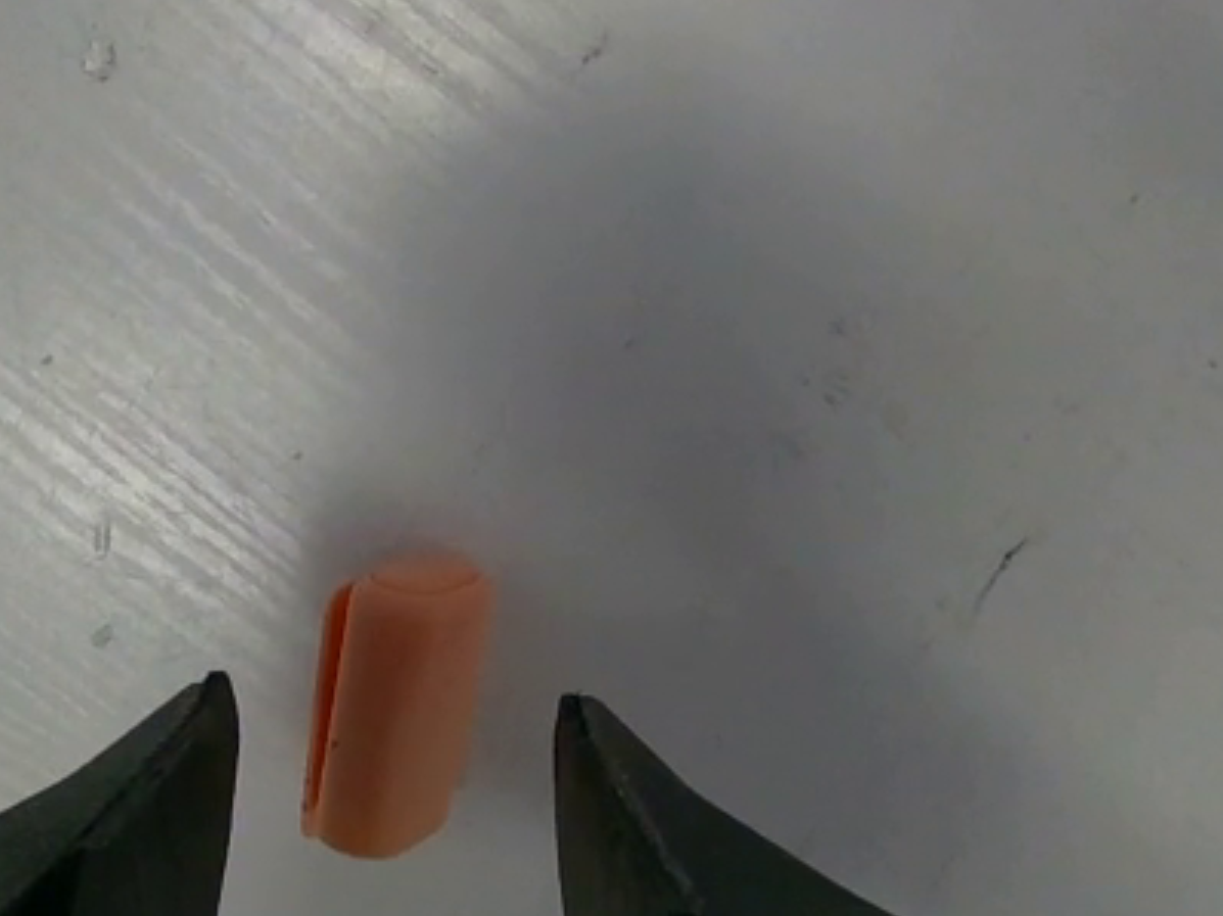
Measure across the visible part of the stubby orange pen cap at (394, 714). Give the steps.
Physical size ≈ 4.2 cm
Edge pixels: (376, 855), (415, 558)
Apparent size = √((415 − 376)² + (855 − 558)²) = 300 px
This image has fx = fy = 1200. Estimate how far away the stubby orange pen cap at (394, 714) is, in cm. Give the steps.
Depth = focal length × physical size / apparent size = 1200 × 4.2 / 300 = 16.8 cm
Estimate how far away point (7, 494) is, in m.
0.178
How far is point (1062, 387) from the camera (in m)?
0.164
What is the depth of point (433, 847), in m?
0.191
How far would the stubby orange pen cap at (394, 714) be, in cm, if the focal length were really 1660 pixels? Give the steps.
Depth = focal length × physical size / apparent size = 1660 × 4.2 / 300 = 23.2 cm
